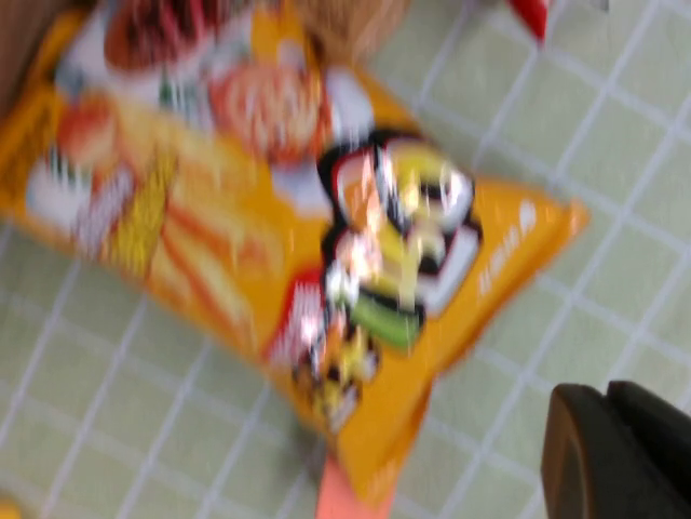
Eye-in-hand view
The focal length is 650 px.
- How far into the scene is the point at x=222, y=175, counting from the camera? In centimetres, please.
= 25.6
- Depth reading at the point at x=306, y=103? In centimetres, please.
= 25.8
- Can you tell me whether the point at x=201, y=101 or the point at x=687, y=53 is closer to the camera?
= point at x=201, y=101
- How far would I have to move to get from the point at x=654, y=78 to the point at x=201, y=101 in a straight line? In centimetres, please.
= 21.8
